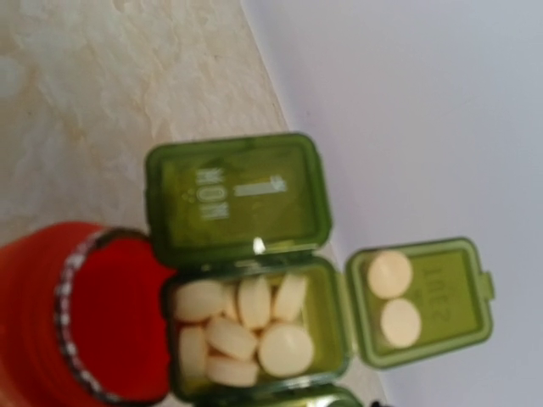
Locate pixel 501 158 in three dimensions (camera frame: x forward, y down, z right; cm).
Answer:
(40.9, -4.6, 24.0)

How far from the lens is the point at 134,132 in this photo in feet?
0.838

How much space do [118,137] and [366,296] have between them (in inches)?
7.56

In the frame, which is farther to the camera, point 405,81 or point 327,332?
point 405,81

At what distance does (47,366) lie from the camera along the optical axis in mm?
83

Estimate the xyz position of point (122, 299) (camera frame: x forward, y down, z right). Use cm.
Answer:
(9.6, 2.2, -3.3)

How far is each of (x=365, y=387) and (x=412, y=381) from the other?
10.6cm

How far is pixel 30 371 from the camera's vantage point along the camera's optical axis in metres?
0.083

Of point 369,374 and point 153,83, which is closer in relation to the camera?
point 153,83

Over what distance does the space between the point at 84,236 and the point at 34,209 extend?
0.108 meters

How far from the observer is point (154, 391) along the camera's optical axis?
0.094 m

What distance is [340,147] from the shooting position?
47.5 cm

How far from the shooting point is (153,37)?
29.3cm

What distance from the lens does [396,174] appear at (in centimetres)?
45.9

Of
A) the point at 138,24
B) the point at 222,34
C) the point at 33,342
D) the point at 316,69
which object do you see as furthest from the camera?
the point at 316,69

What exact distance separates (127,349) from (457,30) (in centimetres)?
42.2

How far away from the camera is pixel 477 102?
0.403m

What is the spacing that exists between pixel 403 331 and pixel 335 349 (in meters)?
0.016

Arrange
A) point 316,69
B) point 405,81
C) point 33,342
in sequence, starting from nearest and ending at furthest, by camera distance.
point 33,342, point 405,81, point 316,69

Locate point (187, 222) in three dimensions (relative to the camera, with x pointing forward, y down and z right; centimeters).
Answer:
(9.3, 0.4, -1.7)

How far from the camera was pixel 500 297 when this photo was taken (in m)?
0.451

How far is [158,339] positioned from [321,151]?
1.328 ft
